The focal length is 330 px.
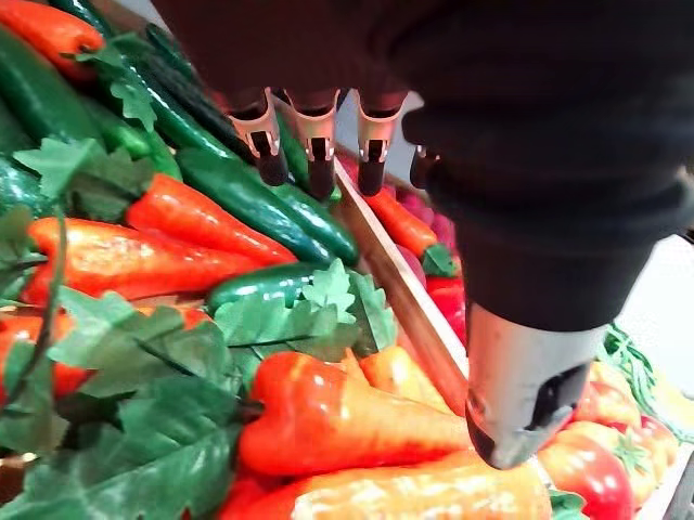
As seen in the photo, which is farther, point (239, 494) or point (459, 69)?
point (239, 494)

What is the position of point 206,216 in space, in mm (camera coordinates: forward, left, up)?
(235, 107, 39)

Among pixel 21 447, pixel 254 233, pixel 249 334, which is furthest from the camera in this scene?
pixel 254 233

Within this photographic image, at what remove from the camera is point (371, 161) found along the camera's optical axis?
0.552 ft

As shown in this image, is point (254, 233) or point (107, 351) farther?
point (254, 233)

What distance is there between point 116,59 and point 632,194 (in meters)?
0.322

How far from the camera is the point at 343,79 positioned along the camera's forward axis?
0.254 feet

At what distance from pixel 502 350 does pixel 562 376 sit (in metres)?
0.014

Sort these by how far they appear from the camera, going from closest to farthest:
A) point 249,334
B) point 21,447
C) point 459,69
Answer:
1. point 459,69
2. point 21,447
3. point 249,334

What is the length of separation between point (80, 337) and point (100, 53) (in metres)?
0.240

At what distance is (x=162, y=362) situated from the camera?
113mm

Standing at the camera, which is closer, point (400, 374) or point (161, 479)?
point (161, 479)

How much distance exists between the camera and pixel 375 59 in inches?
2.40

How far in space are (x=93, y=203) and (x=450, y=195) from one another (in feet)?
0.731

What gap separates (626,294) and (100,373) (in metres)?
0.141

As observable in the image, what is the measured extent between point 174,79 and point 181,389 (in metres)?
0.306

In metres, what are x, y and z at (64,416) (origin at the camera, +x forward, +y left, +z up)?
(0.100, 0.090, -0.045)

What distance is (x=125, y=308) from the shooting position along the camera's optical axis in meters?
0.113

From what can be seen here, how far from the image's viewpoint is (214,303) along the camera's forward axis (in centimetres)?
21.0

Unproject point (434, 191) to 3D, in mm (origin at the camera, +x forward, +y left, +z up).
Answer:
(68, -16, 16)

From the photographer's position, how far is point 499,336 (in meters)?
0.072

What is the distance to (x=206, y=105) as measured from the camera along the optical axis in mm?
309

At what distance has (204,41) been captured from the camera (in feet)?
0.242
